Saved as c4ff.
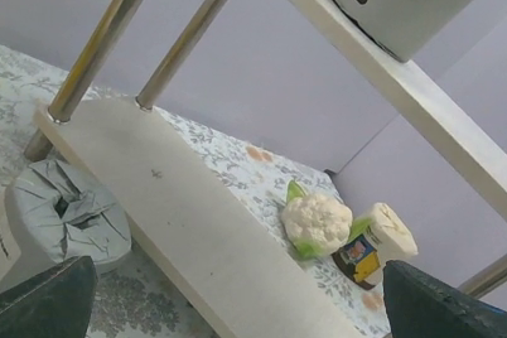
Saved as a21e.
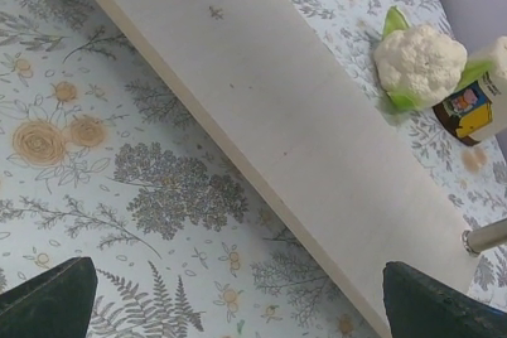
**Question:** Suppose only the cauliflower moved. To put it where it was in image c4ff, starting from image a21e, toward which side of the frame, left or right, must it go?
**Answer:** left

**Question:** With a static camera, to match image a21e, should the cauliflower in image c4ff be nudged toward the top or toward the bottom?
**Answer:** toward the top

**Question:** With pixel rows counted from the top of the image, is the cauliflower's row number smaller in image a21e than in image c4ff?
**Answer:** yes

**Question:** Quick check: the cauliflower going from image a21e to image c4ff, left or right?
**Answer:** left

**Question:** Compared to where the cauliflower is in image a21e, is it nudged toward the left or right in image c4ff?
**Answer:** left

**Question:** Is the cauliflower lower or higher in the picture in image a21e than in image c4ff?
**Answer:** higher

